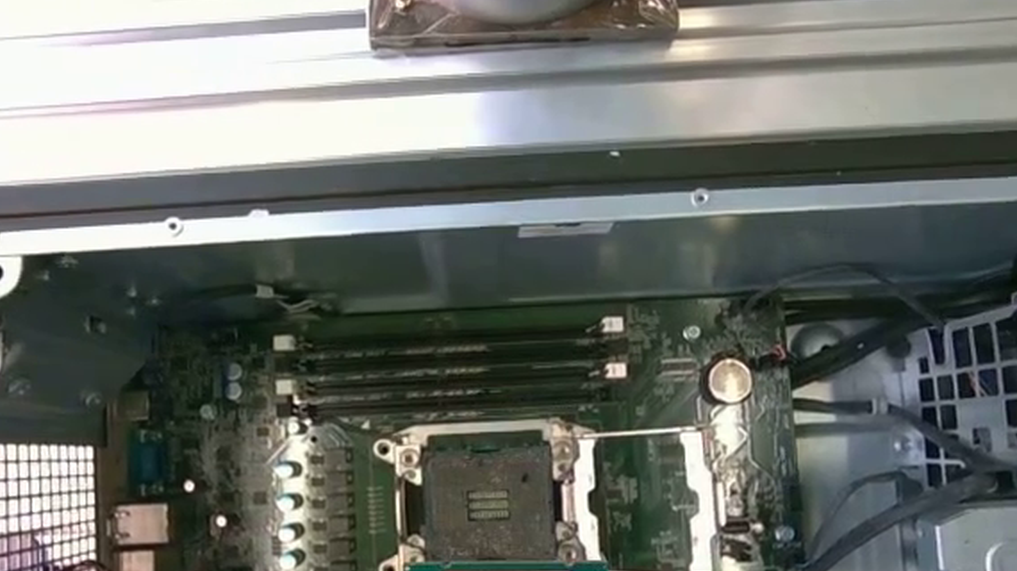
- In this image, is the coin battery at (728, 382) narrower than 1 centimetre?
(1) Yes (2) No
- (2)
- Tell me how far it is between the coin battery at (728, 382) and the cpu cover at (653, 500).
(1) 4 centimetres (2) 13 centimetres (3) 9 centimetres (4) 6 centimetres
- (4)
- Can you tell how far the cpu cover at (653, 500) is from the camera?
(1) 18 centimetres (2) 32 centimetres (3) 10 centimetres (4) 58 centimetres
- (2)
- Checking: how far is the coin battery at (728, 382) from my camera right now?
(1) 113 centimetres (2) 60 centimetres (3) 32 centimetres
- (3)
